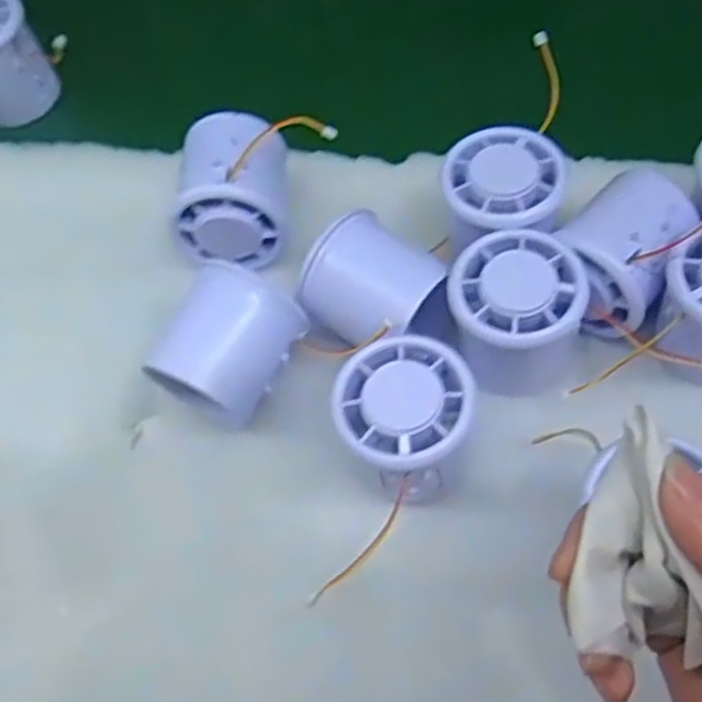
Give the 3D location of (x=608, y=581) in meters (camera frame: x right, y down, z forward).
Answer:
(0.065, 0.058, 0.197)

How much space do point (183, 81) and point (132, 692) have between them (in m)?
0.854

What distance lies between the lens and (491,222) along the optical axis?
1.151 feet

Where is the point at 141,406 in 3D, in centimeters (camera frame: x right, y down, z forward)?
(-9.6, 2.7, 39.2)

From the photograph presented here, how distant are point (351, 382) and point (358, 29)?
812 millimetres

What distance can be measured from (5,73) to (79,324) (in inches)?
6.68

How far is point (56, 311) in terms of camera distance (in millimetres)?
425

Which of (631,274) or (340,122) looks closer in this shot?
(631,274)

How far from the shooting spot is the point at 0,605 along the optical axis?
35.6 cm

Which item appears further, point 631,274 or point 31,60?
point 31,60

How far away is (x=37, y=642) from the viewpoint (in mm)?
348

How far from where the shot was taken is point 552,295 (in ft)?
1.074

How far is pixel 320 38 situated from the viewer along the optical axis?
3.390ft

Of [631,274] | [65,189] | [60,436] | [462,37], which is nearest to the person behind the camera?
[631,274]

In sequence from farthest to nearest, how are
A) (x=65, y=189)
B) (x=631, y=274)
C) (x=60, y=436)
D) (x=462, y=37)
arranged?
(x=462, y=37) → (x=65, y=189) → (x=60, y=436) → (x=631, y=274)

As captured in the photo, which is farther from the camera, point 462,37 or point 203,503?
point 462,37

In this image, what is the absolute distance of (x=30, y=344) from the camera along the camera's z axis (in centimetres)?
41.9

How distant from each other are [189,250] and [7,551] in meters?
0.159

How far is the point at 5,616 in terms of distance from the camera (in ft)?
1.161

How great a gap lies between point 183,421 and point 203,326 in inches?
2.27

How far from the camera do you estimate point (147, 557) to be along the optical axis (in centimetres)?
35.9

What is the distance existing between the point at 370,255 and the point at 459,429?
0.095m

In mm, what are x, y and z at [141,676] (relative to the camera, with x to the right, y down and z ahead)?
(-84, 134, 336)
